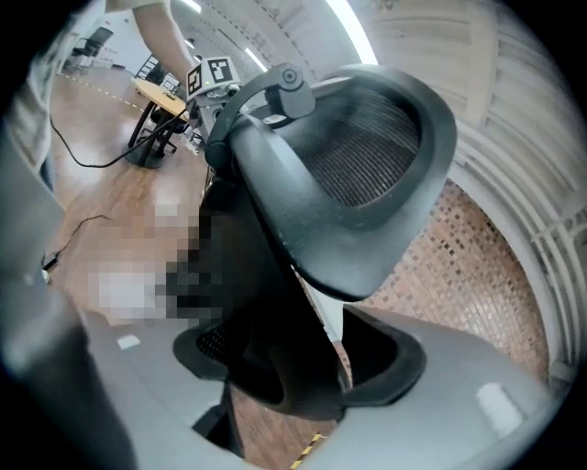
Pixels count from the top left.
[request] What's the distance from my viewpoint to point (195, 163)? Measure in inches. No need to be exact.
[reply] Maybe 76 inches.
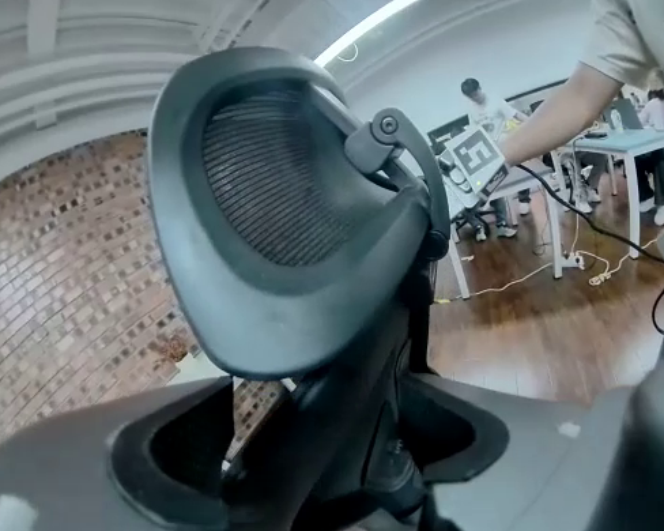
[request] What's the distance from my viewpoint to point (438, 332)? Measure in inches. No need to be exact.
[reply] Maybe 50 inches.
